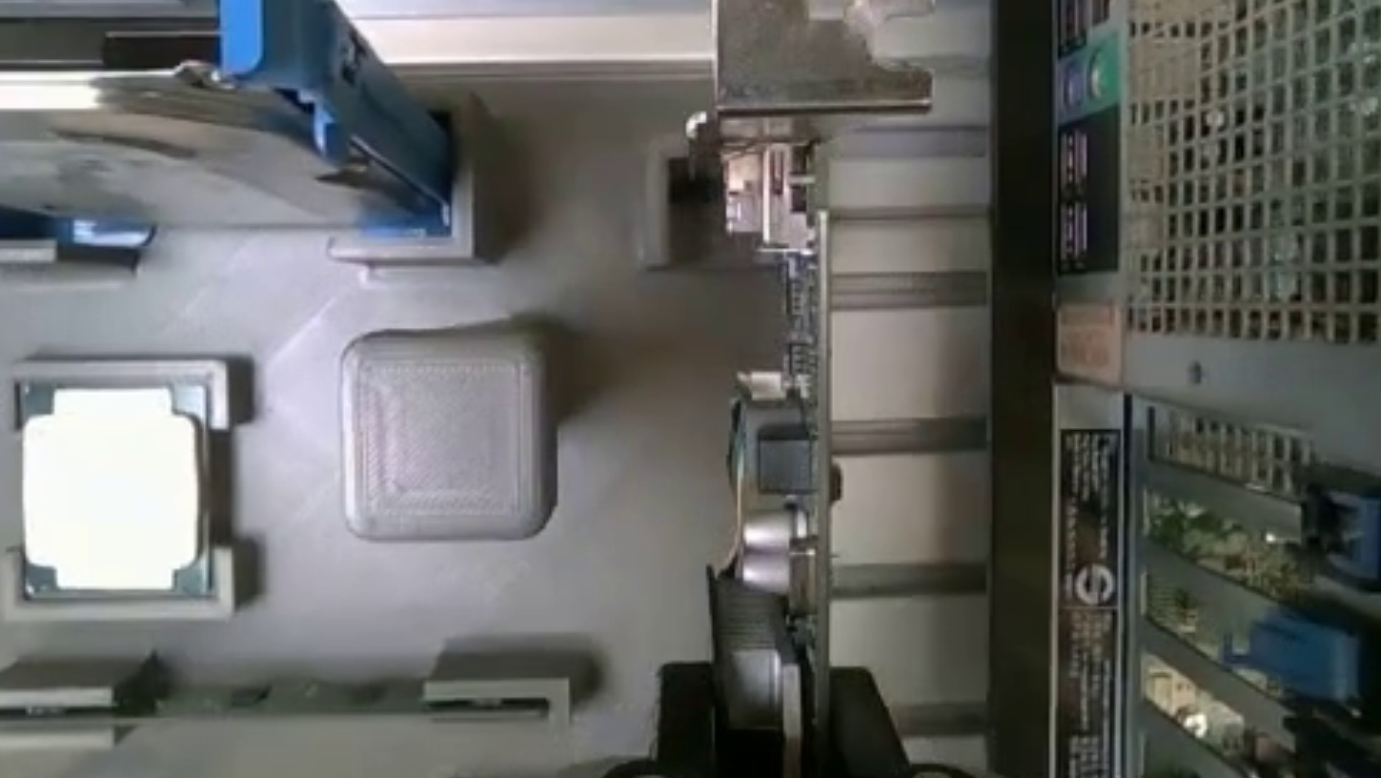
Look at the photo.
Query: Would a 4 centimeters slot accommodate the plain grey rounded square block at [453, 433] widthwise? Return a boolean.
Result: true
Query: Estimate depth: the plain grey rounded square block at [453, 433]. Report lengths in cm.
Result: 15.4 centimeters
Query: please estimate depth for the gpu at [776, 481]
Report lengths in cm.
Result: 14.4 centimeters
